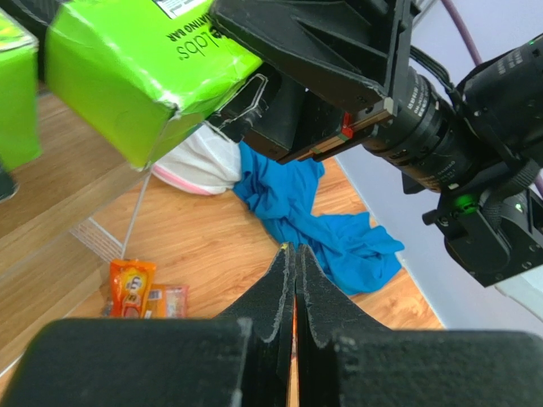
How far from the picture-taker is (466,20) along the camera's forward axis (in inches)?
27.39

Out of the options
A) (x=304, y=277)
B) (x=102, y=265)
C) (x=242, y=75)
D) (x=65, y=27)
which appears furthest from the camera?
(x=102, y=265)

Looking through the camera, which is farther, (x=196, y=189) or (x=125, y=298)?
(x=196, y=189)

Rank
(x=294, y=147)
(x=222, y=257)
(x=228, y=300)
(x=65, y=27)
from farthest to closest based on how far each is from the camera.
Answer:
1. (x=222, y=257)
2. (x=228, y=300)
3. (x=294, y=147)
4. (x=65, y=27)

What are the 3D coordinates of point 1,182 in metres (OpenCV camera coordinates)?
(-0.088, -0.007, 0.125)

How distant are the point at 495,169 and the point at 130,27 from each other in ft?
0.743

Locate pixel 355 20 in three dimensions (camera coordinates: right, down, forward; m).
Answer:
(0.043, -0.093, 0.184)

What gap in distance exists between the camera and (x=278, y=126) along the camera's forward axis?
21.9 centimetres

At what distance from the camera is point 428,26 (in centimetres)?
75.3

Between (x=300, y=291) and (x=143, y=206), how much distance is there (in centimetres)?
58.5

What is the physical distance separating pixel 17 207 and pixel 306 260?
0.277 m

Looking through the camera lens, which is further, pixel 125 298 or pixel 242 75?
pixel 125 298

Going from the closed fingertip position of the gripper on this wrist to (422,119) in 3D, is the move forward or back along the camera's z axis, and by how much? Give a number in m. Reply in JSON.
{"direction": "forward", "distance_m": 0.070}

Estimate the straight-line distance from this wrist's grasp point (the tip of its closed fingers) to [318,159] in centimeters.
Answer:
9.0

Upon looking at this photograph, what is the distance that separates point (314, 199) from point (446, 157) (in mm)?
594

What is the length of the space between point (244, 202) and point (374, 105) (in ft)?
1.878

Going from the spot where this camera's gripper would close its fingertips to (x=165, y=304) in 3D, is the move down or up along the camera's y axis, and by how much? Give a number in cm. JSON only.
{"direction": "down", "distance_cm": 12.7}

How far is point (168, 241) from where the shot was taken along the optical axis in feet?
2.031

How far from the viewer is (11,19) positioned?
4.69 inches

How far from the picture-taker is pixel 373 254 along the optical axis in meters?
0.756

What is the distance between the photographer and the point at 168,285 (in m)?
0.577

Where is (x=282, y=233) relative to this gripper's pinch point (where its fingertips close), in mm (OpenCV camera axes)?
(12, 36, 549)

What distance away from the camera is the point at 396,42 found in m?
0.180

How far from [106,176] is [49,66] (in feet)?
0.711

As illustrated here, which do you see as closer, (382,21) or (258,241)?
(382,21)

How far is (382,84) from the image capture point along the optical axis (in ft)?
0.560

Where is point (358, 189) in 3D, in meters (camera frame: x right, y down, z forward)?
(0.230, -0.036, 0.949)
